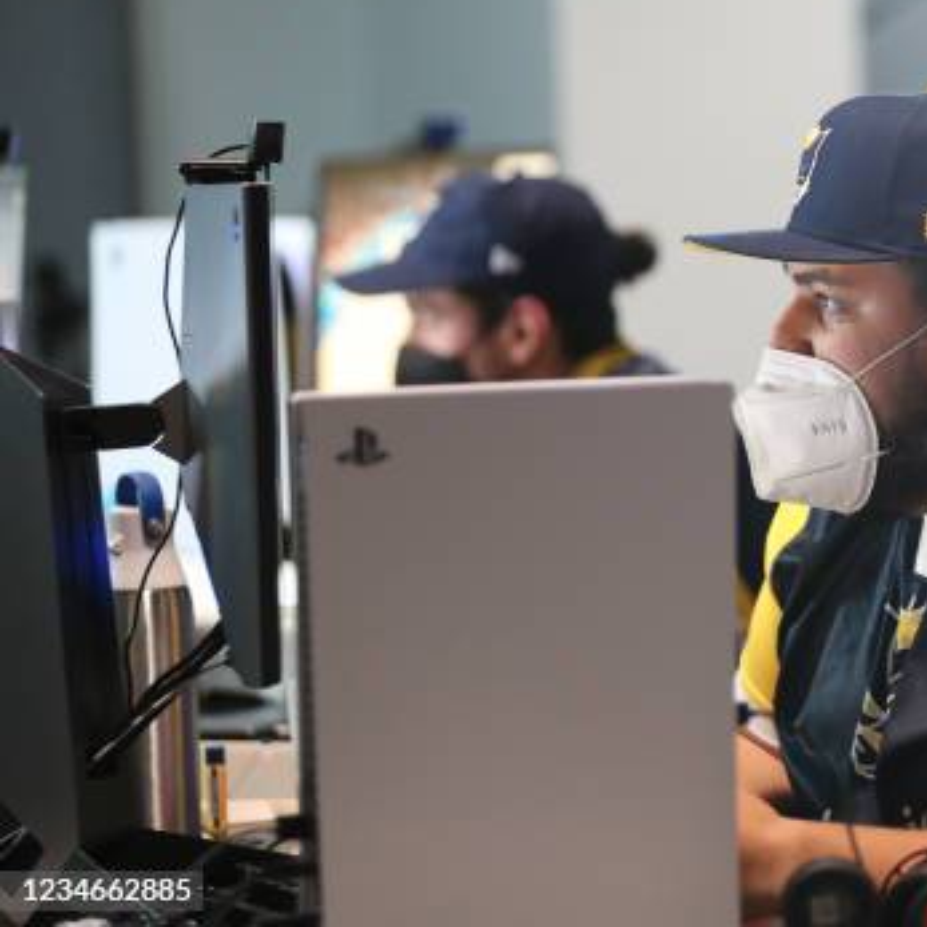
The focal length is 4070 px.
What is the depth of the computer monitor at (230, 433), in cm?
271.3
